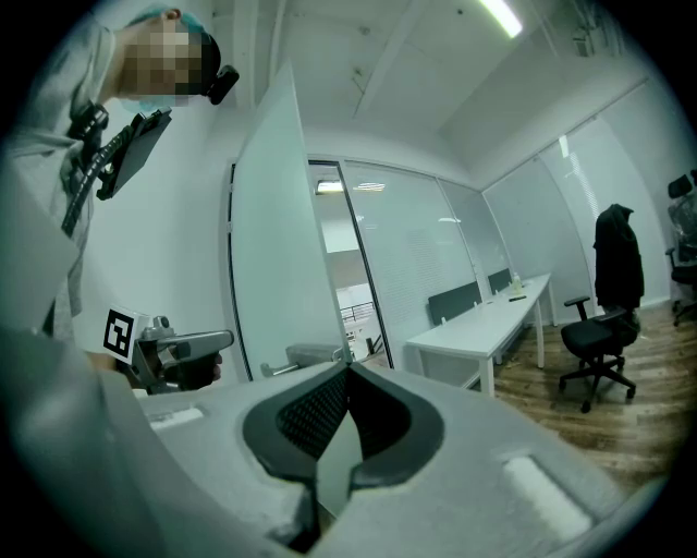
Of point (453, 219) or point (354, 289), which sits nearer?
point (354, 289)

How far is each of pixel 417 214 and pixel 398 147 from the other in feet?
3.016

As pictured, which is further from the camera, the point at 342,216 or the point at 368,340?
the point at 342,216

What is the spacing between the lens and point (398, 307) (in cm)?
110.7

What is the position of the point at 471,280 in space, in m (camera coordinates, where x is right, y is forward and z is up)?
(1.193, 1.430, -0.023)

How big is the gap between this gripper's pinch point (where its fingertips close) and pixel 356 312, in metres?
0.921

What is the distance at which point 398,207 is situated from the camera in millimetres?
1316

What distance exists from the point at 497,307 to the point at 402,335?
31.90 inches

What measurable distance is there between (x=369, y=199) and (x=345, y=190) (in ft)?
0.675

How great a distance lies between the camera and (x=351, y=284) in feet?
3.401

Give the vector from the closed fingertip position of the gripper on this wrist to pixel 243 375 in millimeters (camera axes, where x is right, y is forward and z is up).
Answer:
(-560, 586, -456)

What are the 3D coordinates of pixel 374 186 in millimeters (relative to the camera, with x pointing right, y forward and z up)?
(190, 1283, 779)

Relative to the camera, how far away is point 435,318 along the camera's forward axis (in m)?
1.140

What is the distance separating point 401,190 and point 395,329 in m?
1.224

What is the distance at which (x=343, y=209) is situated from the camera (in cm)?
113.8

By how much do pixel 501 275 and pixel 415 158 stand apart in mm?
1755

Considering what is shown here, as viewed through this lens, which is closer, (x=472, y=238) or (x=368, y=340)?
(x=368, y=340)

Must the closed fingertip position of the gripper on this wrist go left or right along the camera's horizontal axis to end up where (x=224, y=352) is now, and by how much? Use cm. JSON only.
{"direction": "left", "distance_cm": 65.3}

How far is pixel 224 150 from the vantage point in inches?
35.13

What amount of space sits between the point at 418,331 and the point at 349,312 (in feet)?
1.814

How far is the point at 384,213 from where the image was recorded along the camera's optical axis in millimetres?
1253

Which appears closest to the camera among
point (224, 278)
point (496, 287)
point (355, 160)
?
point (224, 278)

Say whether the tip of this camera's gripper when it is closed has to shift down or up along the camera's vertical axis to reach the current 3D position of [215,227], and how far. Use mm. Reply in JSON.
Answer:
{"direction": "up", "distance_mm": 360}

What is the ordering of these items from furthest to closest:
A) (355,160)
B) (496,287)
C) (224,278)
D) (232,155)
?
(496,287) → (355,160) → (232,155) → (224,278)

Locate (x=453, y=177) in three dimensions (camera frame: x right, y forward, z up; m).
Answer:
(1.363, 1.781, 1.356)

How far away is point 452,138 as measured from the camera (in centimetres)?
204.4

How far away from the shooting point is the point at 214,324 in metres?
0.696
